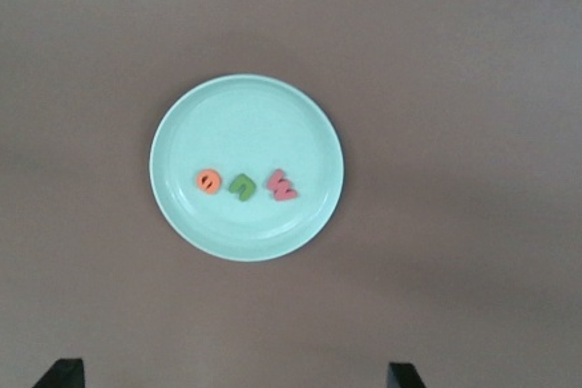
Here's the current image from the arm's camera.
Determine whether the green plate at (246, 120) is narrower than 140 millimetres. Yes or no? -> No
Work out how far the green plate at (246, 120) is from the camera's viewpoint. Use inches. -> 20.9 inches
